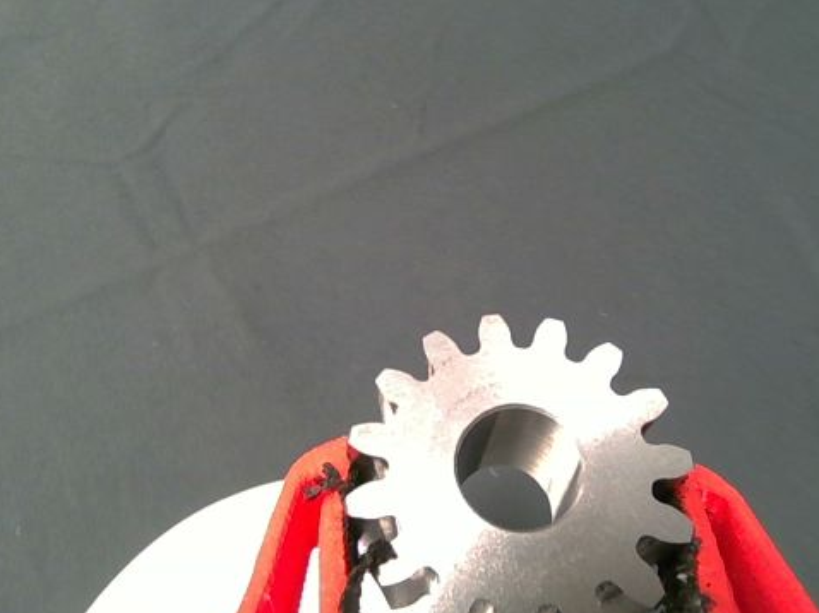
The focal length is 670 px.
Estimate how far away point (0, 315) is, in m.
0.21
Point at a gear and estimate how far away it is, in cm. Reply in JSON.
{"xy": [535, 411], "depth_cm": 8.6}
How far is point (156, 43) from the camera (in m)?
0.28
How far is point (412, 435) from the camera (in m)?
0.09
